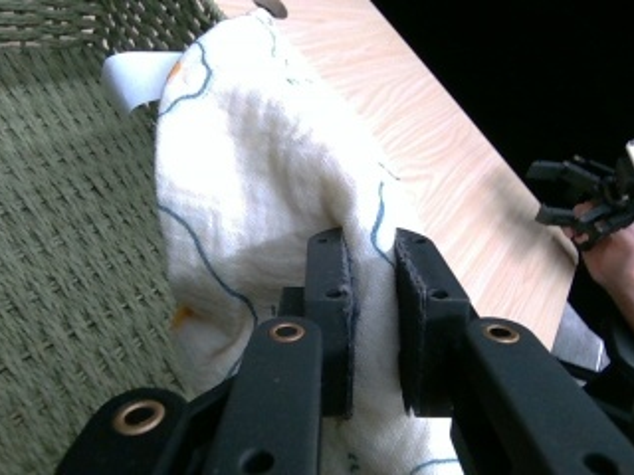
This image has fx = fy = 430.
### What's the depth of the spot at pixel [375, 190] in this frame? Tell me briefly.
Somewhere near 4.1 inches.

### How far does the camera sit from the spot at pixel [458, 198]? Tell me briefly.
Roughly 20.8 inches.

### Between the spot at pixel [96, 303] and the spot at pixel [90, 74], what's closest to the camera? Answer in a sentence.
That's the spot at pixel [96, 303].

